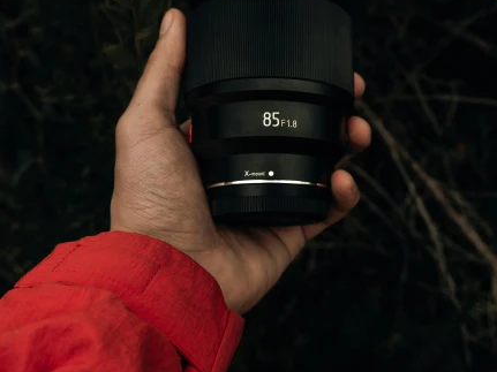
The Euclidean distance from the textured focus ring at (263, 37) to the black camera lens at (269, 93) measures 3 cm.
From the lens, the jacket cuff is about 39 cm away.
